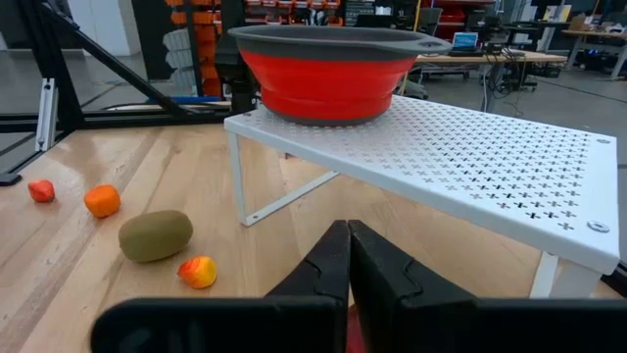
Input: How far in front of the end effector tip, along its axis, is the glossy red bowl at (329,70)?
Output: 16.5 cm.
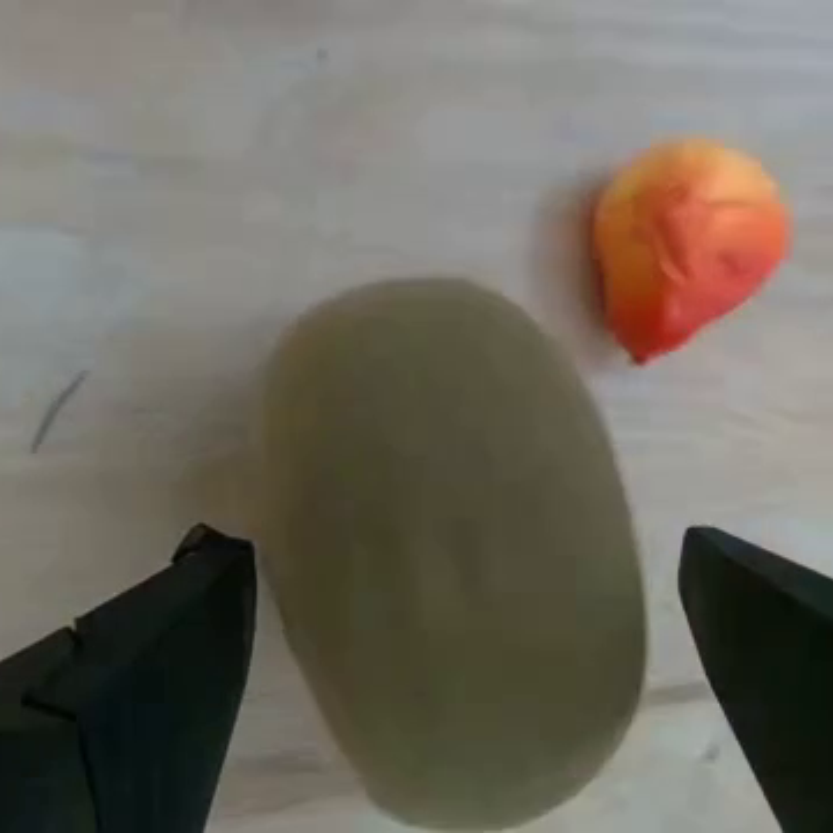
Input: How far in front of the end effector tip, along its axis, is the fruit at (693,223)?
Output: 2.3 cm.
